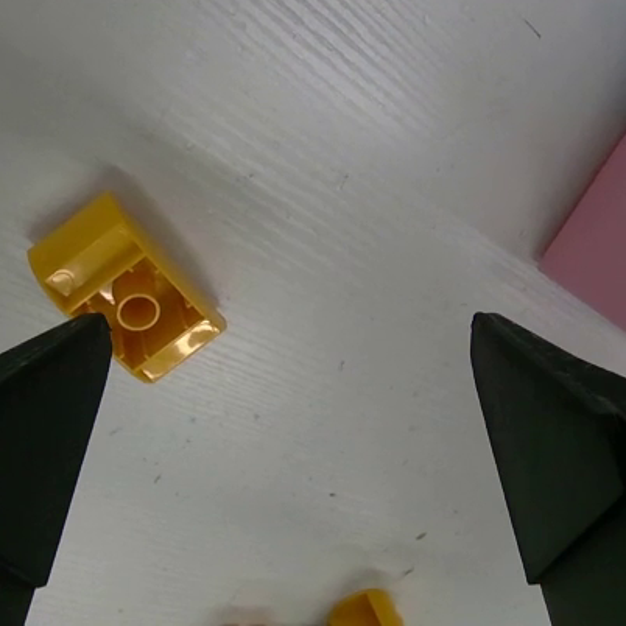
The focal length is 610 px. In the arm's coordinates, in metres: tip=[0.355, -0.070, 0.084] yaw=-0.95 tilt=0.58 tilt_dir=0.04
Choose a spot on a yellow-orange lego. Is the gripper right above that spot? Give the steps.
Yellow-orange lego: pixel (128, 296)
Where the gripper would land: (222, 231)
Gap right in the image ~ -0.035 m
Gap up in the image ~ -0.009 m
Image right, in the arm's axes = (cos(yaw), sin(yaw)) = (cos(-0.95), sin(-0.95)) = (0.582, -0.813)
Image up, in the arm's axes = (-sin(yaw), cos(yaw)) = (0.813, 0.582)
Move = gap right * image right + gap up * image up = -0.035 * (0.582, -0.813) + (-0.009) * (0.813, 0.582) = (-0.028, 0.023) m
Goal = tip + move = (0.355, -0.070) + (-0.028, 0.023) = (0.327, -0.047) m
Distance to move = sqrt((-0.028)**2 + 0.023**2) = 0.036 m
Lined up (within 0.02 m)? 0.036 >= 0.02, so no
